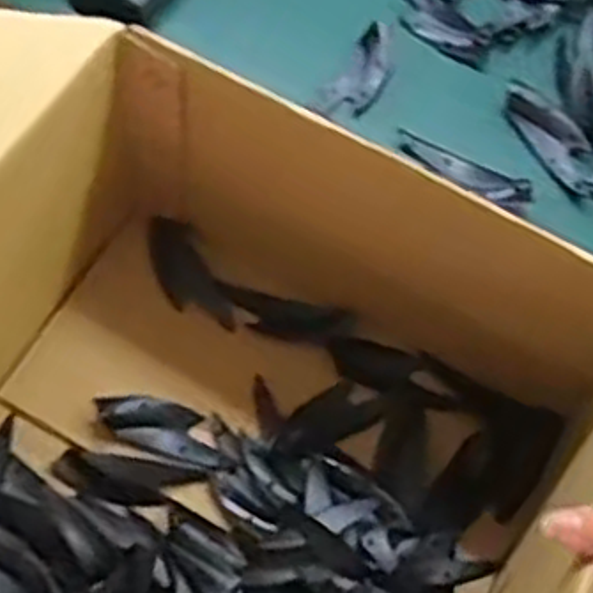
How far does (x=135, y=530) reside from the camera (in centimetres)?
70.0

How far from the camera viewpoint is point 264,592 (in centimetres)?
69.5

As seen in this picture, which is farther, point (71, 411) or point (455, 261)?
point (71, 411)

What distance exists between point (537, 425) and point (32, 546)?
343 mm

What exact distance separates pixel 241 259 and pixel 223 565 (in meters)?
0.220

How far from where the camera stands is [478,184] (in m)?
0.729

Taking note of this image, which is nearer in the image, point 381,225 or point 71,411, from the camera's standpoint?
point 381,225

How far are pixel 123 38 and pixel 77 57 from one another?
0.036 m

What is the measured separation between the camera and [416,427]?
752mm

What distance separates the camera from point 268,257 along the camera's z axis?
0.778 metres

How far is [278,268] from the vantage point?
0.783 meters

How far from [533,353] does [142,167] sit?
0.973 feet

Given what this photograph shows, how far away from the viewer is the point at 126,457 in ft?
2.362

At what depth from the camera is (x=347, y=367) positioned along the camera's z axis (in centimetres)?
76.5

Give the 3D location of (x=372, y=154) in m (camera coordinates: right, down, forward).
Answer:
(0.043, -0.080, 0.608)

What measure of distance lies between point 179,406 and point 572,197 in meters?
0.301

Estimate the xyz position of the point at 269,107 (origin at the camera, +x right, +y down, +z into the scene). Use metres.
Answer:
(-0.015, -0.110, 0.624)

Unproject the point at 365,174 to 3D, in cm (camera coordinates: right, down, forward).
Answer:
(4.0, -7.1, 62.2)

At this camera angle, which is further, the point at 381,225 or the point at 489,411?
the point at 489,411

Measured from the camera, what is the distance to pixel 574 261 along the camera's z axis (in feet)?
1.967

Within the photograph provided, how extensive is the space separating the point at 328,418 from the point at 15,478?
0.210m
